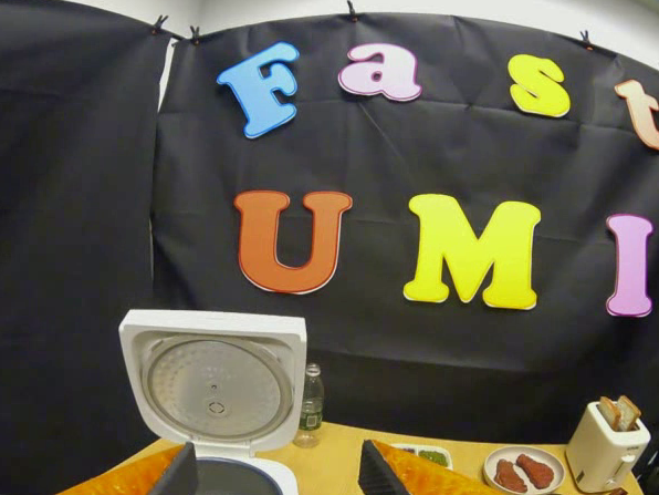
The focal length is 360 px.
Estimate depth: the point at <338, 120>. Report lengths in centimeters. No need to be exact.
88 centimeters
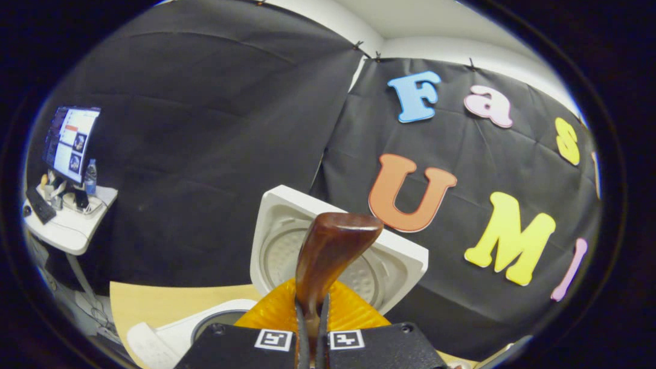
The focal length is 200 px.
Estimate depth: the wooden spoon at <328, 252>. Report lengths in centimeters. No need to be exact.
8 centimeters
